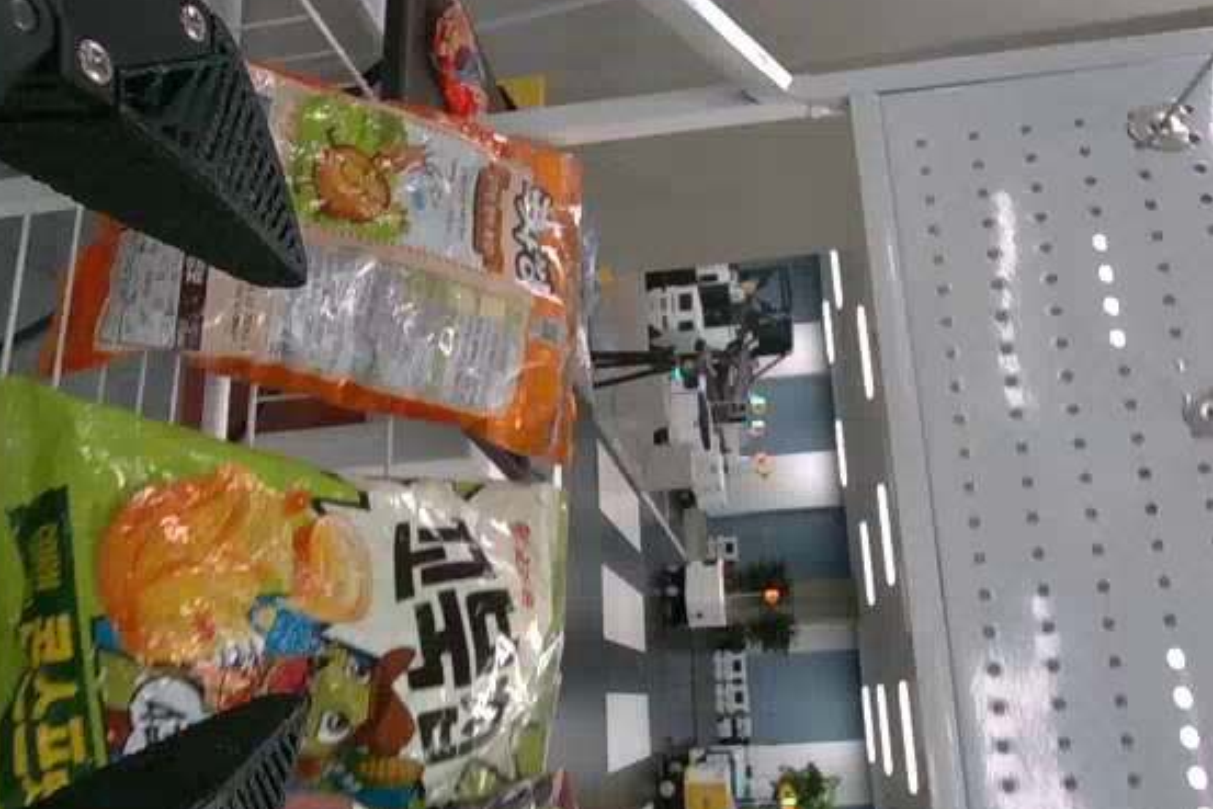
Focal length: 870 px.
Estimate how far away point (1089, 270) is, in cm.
40.1
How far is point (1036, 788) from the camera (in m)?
0.36
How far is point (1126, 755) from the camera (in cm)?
35.4
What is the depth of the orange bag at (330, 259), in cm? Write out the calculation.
Physical size ≈ 13.8 cm
Edges: (308, 390), (359, 99)
Size in the image = √((359 − 308)² + (390 − 99)²) = 295 px
Depth = focal length × physical size ÷ size in the image = 870 × 13.8 ÷ 295 = 40.7 cm
